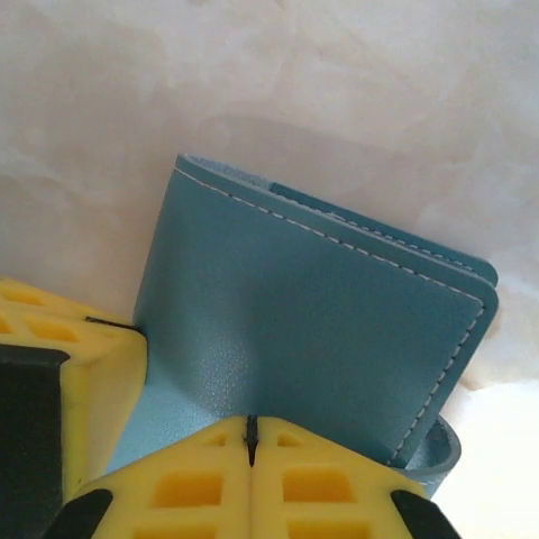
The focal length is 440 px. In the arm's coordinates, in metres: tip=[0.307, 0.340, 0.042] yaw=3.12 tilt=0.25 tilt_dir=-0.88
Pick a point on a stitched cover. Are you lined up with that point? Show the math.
Stitched cover: at (318, 326)
Spot straight below the gripper: (270, 370)
Gap right in the picture: about 0.012 m
Gap up in the picture: about 0.025 m
Picture right, in the arm's axes = (cos(yaw), sin(yaw)) = (cos(3.12), sin(3.12)) = (-1.000, 0.022)
Picture up, in the arm's axes = (-sin(yaw), cos(yaw)) = (-0.022, -1.000)
Move = gap right * picture right + gap up * picture up = 0.012 * (-1.000, 0.022) + 0.025 * (-0.022, -1.000) = (-0.013, -0.025) m
Target = tip + move = (0.307, 0.340) + (-0.013, -0.025) = (0.294, 0.315) m
Length of the move = sqrt((-0.013)^2 + (-0.025)^2) = 0.028 m
Lined up (within 0.02 m)? 0.028 >= 0.02, so no
